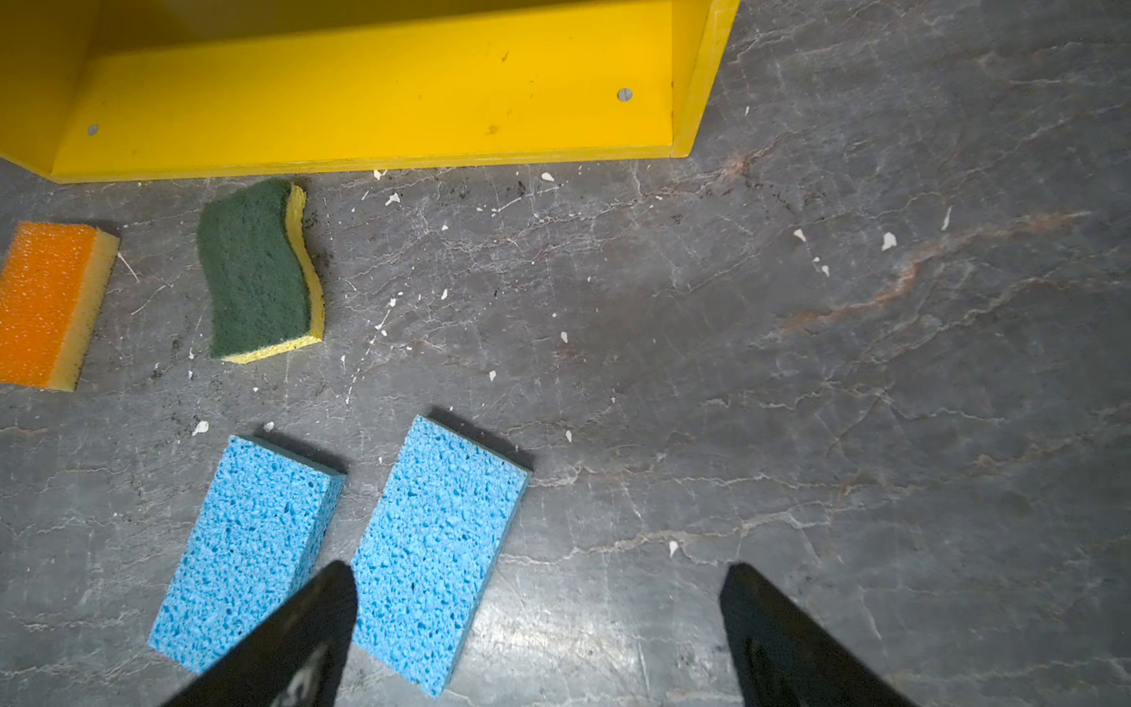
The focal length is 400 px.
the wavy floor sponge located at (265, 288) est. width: 7.2 cm
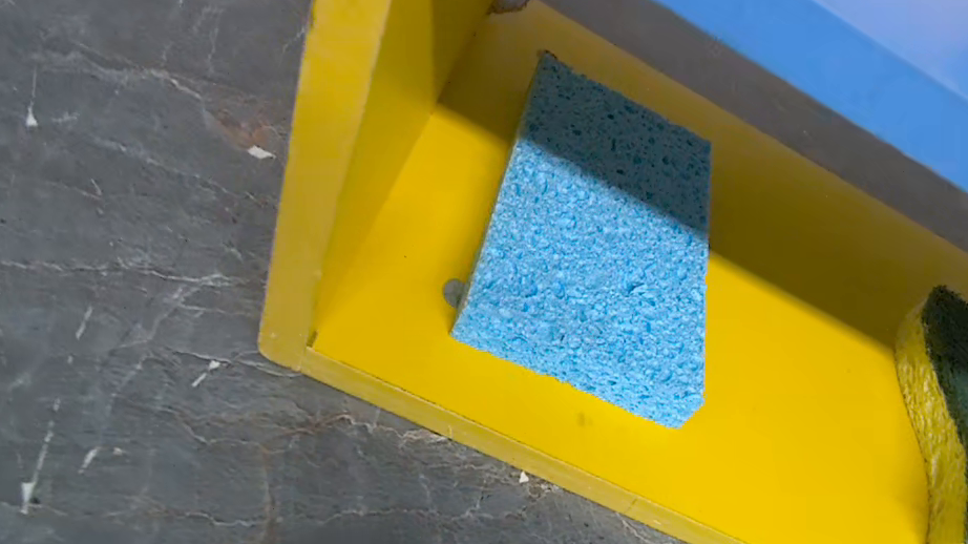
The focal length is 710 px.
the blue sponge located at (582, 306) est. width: 7.5 cm
